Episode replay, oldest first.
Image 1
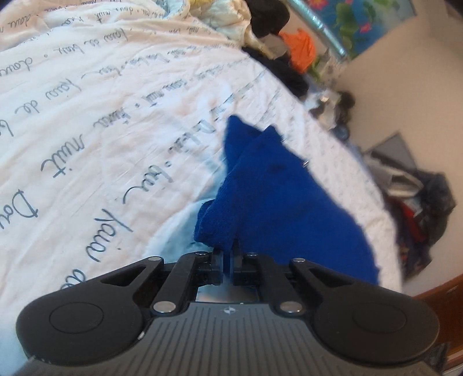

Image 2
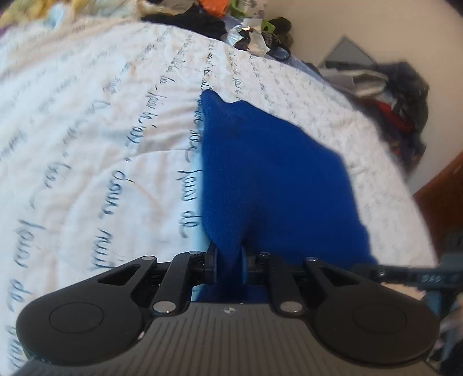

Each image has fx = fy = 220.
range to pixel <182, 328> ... 52 mm
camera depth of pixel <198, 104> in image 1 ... 269 mm
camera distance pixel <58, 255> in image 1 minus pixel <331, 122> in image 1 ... -719 mm
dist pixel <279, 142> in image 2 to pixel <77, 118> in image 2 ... 244 mm
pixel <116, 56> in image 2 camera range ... 280 mm
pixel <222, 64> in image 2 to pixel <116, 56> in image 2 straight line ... 230 mm
